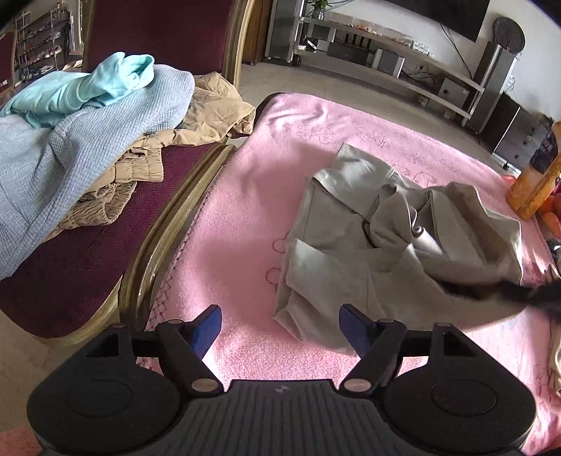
Where along the depth axis is the grey garment located at (382, 241), counting from the camera?
about 9.8 inches
am i right that the pink towel located at (245, 217) is further from camera than the maroon chair located at (80, 252)
True or false?
true
Point (178, 162) and point (290, 44): which is further from the camera?
point (290, 44)
How far into the scene is point (193, 370), counting from the camera?
about 2.6 inches
Please give distance of the grey garment located at (382, 241) from the pink towel located at (245, 217).
about 5.7 inches
Depth-wise, point (83, 154) or point (104, 114): which comes first?
point (83, 154)
Looking at this photo, what's the depth of point (192, 102)?
about 10.6 inches
